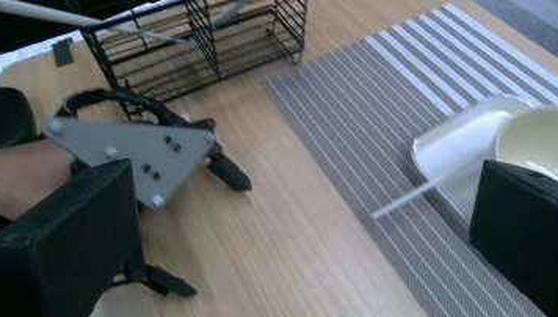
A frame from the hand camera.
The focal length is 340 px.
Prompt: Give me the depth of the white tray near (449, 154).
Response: 333 mm.

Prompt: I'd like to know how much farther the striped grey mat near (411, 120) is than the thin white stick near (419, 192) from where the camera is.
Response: 72 mm.

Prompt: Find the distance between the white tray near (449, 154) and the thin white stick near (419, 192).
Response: 75 mm.

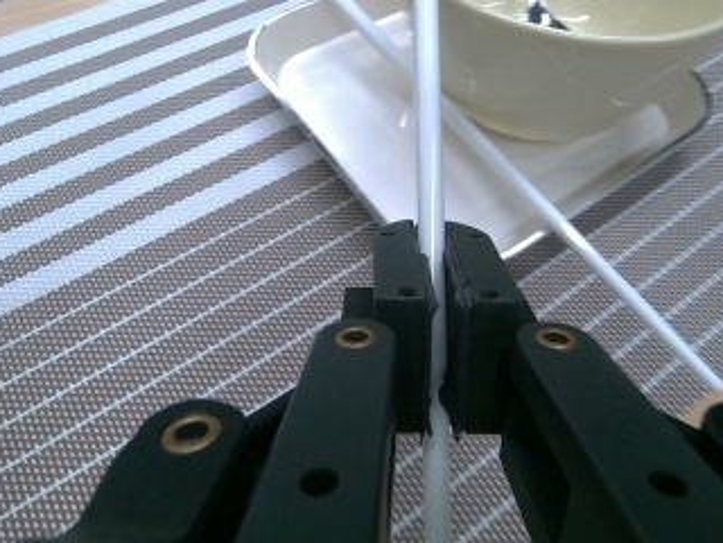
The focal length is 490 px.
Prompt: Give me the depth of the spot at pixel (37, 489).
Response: 143 mm.

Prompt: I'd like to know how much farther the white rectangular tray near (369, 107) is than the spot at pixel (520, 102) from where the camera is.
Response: 47 mm.

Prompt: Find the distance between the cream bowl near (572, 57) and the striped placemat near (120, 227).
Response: 162 mm.

